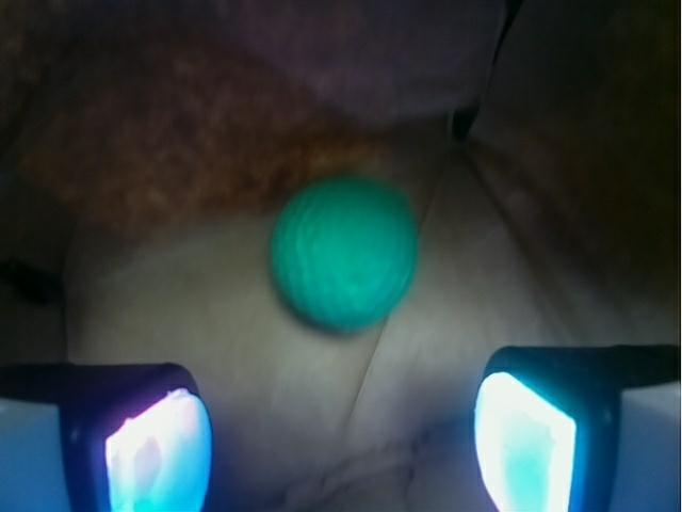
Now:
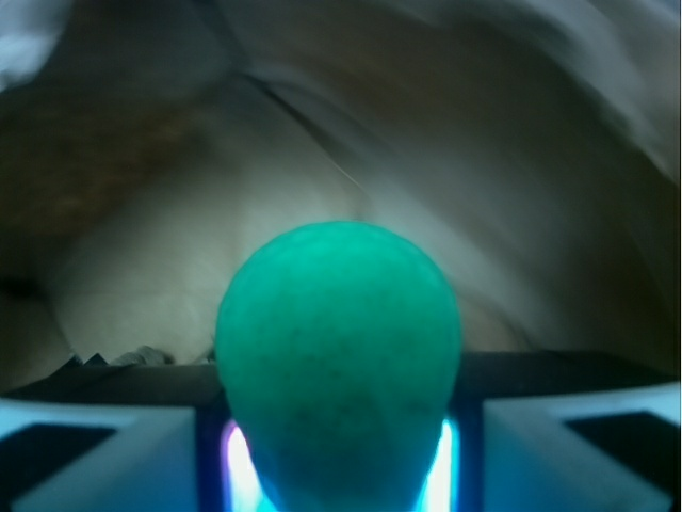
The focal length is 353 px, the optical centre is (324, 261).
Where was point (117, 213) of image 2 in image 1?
[207, 237]
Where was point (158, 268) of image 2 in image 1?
[233, 339]
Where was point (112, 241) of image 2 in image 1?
[184, 271]
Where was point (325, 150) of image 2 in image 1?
[528, 276]
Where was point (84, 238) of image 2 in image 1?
[149, 250]
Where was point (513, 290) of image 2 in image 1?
out of view
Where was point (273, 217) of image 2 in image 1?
[426, 339]
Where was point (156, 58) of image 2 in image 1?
[375, 62]
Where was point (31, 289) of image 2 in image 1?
[49, 286]
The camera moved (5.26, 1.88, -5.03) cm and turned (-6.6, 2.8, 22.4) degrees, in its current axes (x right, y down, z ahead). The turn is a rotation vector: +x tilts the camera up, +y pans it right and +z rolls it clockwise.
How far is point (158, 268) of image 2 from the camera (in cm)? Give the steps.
In image 1: (233, 339)
Lens distortion: small
Corrected for the turn = (233, 339) rotated by (6.6, -2.8, -22.4) degrees = (246, 330)
Disparity in x = 246 − 158 = 88 px
Pixels from centre = 246 − 324 = -78 px
Depth = (focal length × move right − pixels from centre × move ahead) ÷ disparity = (353 × 5.26 − (-78) × (-5.03)) ÷ 88 = (1856.78 − 392.34) ÷ 88 = 1464.44 ÷ 88 = 16.6 cm
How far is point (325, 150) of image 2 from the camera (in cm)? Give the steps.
In image 1: (528, 276)
Lens distortion: small
Corrected for the turn = (528, 276) rotated by (6.6, -2.8, -22.4) degrees = (491, 162)
Disparity in x = 491 − 325 = 166 px
Pixels from centre = 491 − 324 = 167 px
Depth = (focal length × move right − pixels from centre × move ahead) ÷ disparity = (353 × 5.26 − 167 × (-5.03)) ÷ 166 = (1856.78 − (-840.01)) ÷ 166 = 2696.79 ÷ 166 = 16.2 cm
